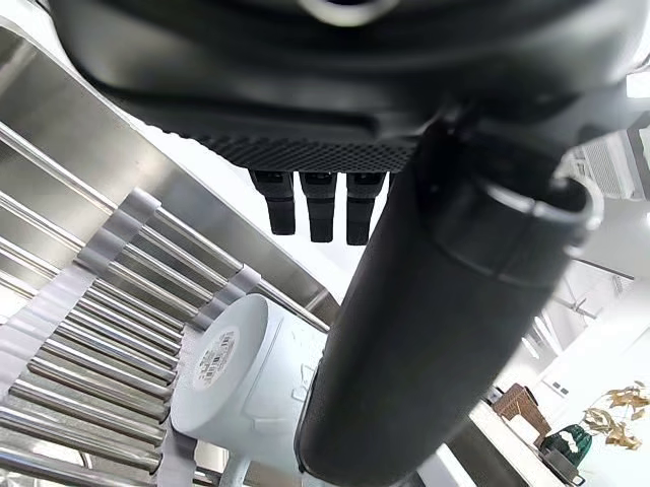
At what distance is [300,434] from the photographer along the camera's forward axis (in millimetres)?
84

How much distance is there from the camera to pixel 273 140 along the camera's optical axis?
0.219 ft

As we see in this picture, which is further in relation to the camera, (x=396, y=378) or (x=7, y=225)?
(x=7, y=225)

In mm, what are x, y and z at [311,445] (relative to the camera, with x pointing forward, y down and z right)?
(74, 45, -7)

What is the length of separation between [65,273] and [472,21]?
23.5cm

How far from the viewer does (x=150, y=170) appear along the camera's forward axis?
0.934 feet

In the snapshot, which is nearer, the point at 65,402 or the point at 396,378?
the point at 396,378

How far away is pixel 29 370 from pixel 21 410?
0.024m

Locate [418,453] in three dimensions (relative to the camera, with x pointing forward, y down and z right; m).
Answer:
(0.065, 0.041, 0.017)

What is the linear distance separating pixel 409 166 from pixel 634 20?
3.3cm

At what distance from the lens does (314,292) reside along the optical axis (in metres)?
0.392

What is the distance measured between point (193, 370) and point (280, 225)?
96mm

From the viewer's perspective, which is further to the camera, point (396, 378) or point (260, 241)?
point (260, 241)

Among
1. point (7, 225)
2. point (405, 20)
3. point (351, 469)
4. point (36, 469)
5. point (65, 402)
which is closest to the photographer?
point (405, 20)

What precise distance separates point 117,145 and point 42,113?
0.055 metres

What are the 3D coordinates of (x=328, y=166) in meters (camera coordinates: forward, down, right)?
(0.081, -0.025, -0.003)

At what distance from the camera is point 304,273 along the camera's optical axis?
1.245 feet

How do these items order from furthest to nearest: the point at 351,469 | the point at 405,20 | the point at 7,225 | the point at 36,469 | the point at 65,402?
1. the point at 7,225
2. the point at 65,402
3. the point at 36,469
4. the point at 351,469
5. the point at 405,20

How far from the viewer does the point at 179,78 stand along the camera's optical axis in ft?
0.141

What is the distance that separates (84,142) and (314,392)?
0.313m

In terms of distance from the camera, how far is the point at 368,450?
66 mm

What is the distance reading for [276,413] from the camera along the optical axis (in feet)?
0.435

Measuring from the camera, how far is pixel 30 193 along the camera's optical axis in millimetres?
250
